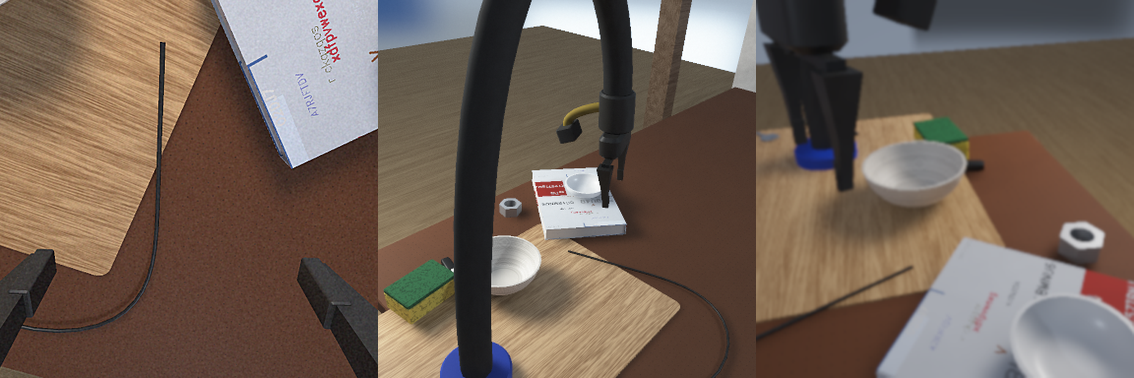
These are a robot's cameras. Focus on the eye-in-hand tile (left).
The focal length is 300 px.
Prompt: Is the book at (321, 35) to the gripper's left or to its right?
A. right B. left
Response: A

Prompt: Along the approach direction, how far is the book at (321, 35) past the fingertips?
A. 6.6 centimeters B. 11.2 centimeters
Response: B

